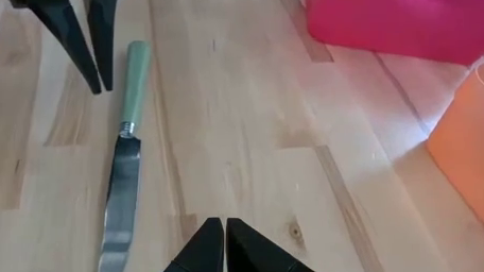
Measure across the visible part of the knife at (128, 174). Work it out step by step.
Physical size ≈ 2.0 cm
Edges: (110, 172), (139, 176)
Size in pixels = sqrt((139 - 110)^2 + (176 - 172)^2) = 29 px
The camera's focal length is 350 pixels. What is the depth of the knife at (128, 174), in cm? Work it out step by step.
Distance = focal length * physical size / size in pixels = 350 * 2.0 / 29 = 24.1 cm
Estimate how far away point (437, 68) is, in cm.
32.8
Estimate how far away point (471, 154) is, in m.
0.229
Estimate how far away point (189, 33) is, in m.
0.331
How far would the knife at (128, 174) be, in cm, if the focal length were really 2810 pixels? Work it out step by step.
Distance = focal length * physical size / size in pixels = 2810 * 2.0 / 29 = 193.8 cm
